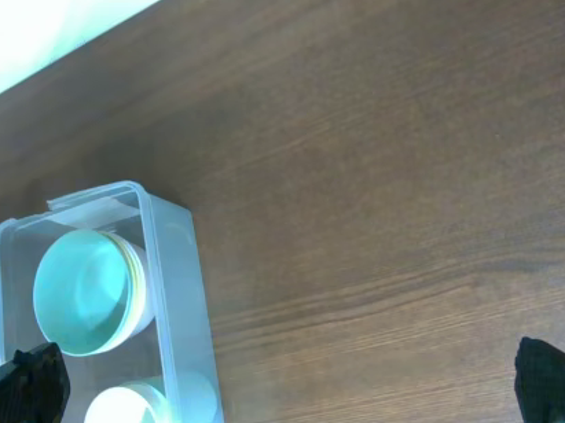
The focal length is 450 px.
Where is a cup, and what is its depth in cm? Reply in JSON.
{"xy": [94, 306], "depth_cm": 47.4}
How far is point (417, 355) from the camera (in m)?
0.38
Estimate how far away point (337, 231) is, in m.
0.42
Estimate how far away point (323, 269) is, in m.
0.42
